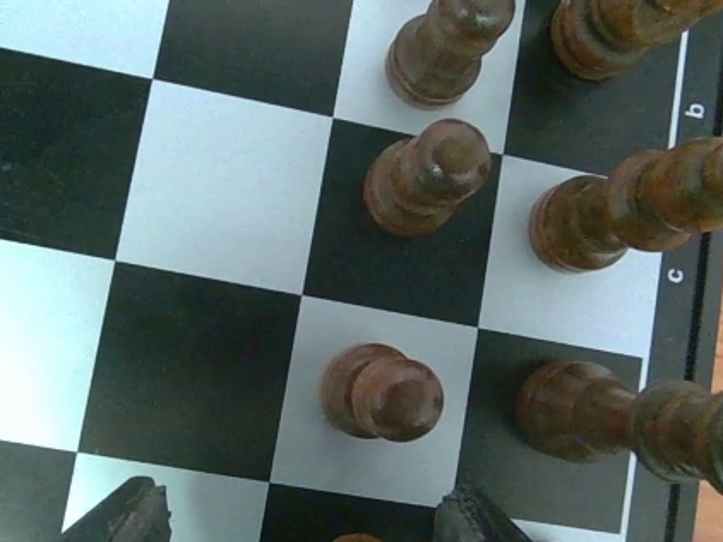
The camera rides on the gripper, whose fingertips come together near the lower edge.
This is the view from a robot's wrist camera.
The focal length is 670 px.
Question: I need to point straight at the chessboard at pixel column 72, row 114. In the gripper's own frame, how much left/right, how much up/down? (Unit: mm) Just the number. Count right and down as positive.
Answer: (-40, -49)

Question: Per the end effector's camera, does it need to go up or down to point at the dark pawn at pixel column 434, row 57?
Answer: up

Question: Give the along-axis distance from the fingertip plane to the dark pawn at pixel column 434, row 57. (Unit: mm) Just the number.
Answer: 41

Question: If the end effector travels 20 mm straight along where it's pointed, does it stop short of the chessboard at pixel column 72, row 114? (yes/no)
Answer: yes

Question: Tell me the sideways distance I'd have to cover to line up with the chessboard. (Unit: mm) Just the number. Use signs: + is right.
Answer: -40

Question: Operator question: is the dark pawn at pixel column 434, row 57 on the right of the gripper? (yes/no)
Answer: yes

